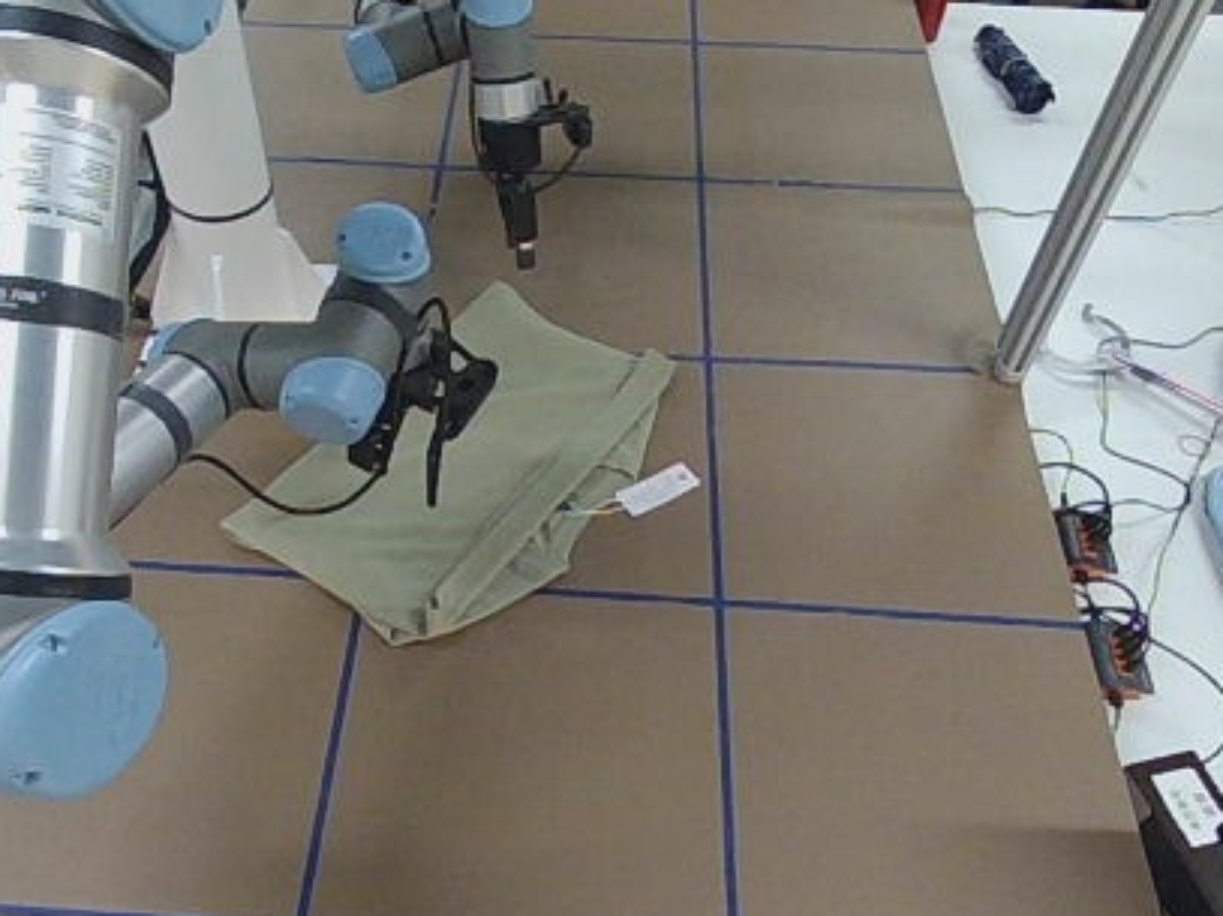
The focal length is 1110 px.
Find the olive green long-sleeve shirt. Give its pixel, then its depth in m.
(563, 433), 1.363 m
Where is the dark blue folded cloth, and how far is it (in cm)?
(1002, 58), 202.7 cm
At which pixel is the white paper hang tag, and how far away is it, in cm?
(659, 488), 132.9 cm
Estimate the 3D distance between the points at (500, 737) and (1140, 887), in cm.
62.5
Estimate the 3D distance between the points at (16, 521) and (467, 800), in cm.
58.6
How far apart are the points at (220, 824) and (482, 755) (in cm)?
26.4
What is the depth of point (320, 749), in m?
1.126
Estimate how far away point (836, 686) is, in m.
1.176
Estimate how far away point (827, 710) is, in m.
1.155
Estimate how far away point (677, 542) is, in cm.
128.6
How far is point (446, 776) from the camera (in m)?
1.111
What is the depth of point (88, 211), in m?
0.605
